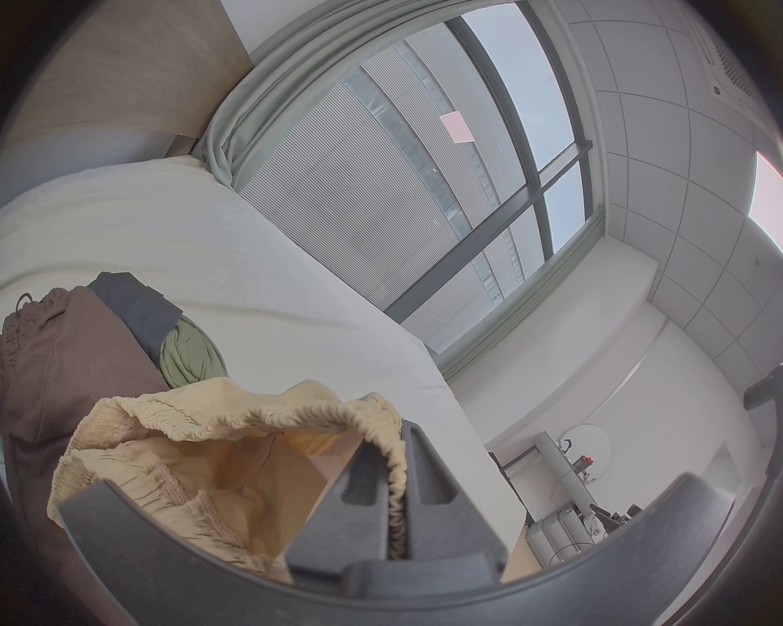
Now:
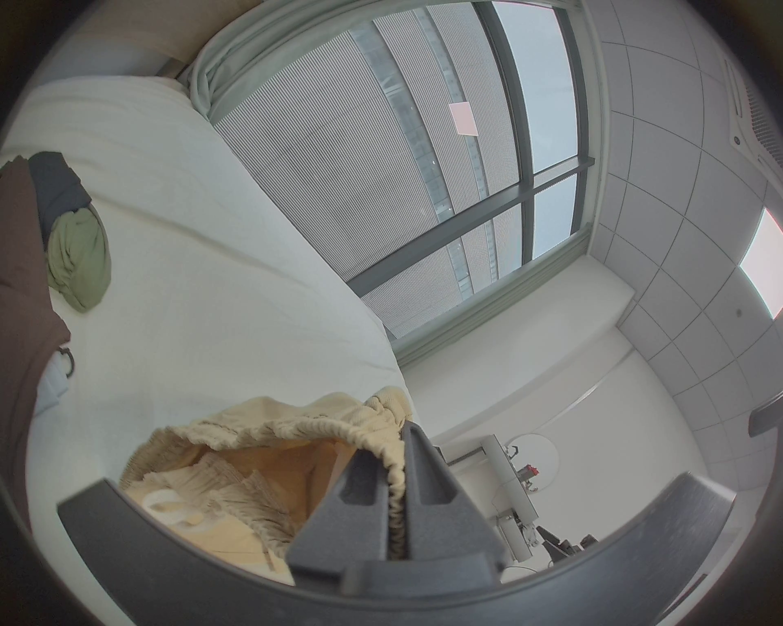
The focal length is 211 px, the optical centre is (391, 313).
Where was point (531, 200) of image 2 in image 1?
[541, 199]
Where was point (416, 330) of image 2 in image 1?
[455, 343]
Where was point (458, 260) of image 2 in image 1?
[483, 269]
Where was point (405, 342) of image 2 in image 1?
[446, 357]
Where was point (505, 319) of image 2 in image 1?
[538, 317]
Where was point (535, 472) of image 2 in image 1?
[589, 462]
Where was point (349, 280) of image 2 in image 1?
[386, 309]
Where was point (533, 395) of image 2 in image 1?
[578, 386]
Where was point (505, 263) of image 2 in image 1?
[528, 263]
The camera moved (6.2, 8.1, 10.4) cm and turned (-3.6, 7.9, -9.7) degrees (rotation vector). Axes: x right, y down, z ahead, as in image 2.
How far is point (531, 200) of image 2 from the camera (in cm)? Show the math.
Match in image 1: (541, 199)
Lens distortion: too large to triangulate
Depth ≈ 142.4 cm
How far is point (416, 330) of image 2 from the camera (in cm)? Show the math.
Match in image 1: (455, 343)
Lens distortion: small
Without the rotation = (455, 343) rotated by (3.6, -7.9, 9.7) degrees = (419, 336)
Shift in y = 336 − 330 = 6 px, too small to triangulate
Depth ≈ 194.1 cm
